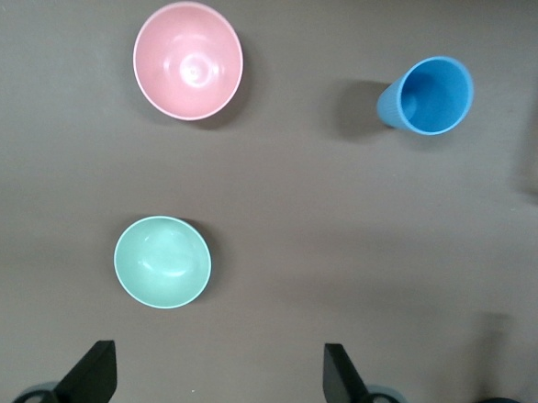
hand lateral shift for the blue cup at pixel (429,100): 252 millimeters to the right
the green bowl at pixel (162,256) distance (gripper tips): 394 millimeters
side shift to align with the pink bowl at pixel (187,50): 64 millimeters to the left
the blue cup at pixel (429,100) up/down offset (gripper frame): 183 millimeters up
the pink bowl at pixel (187,50) depth along approach from the fingertips: 335 millimeters
